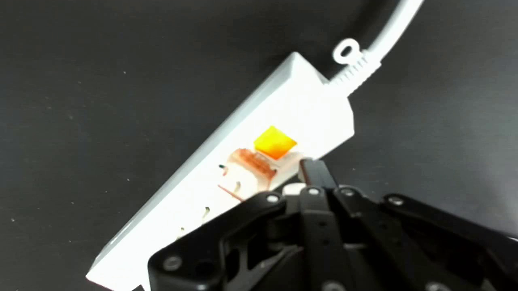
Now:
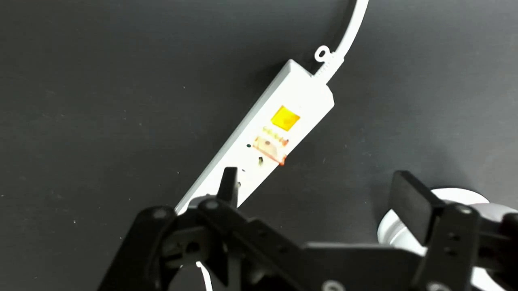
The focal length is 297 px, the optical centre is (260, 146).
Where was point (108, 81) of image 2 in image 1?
[15, 56]
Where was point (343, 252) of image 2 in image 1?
on the gripper
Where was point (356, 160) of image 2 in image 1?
[367, 188]
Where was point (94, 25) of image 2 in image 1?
out of view
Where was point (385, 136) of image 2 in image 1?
[413, 162]
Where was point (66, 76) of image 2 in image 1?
out of view
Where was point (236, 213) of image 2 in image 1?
on the gripper
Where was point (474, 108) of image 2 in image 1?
out of view
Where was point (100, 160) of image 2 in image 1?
[29, 157]
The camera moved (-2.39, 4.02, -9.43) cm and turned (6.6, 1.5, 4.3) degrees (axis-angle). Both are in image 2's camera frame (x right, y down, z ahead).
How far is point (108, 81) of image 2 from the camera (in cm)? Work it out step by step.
Same point in image 1: (15, 56)
Lens distortion: small
With the camera's turn undone = (15, 56) rotated by (-6.6, -1.5, -4.3) degrees = (3, 109)
Parallax in x = 3 - 108 = -105 px
Pixels from centre = 3 - 260 = -257 px
Depth = (focal length · move right - pixels from centre · move ahead) / parallax = (297 · (-2.39) - (-257) · (-9.43)) / (-105) = (-709.83 - 2423.51) / (-105) = -3133.34 / (-105) = 29.8 cm
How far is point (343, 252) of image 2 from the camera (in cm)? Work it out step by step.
Same point in image 1: it moves with the camera, so can't triangulate
Depth ≈ 9.4 cm
